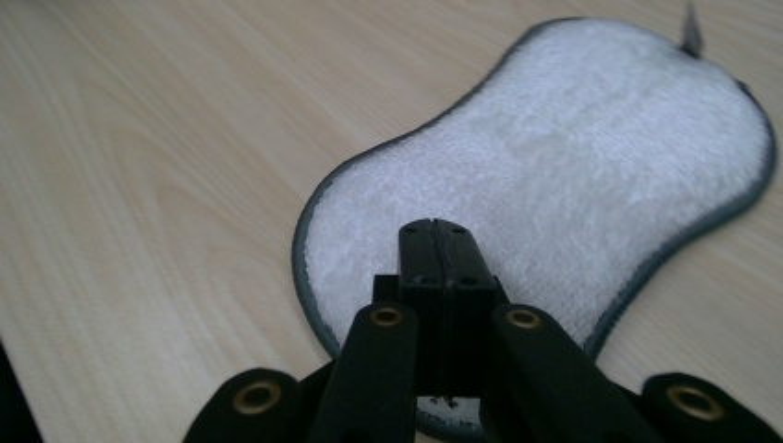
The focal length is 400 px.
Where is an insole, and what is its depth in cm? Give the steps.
Location: (599, 154)
Edge pixels: (456, 106), (612, 325)
Size in pixels = sqrt((612 - 456)**2 + (325 - 106)**2) = 269 px
Real size ~ 9.6 cm
Distance from the camera = focal length * real size / size in pixels = 400 * 9.6 / 269 = 14.3 cm
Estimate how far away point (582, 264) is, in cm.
12.9
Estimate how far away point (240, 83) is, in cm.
17.9
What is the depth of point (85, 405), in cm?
12.3
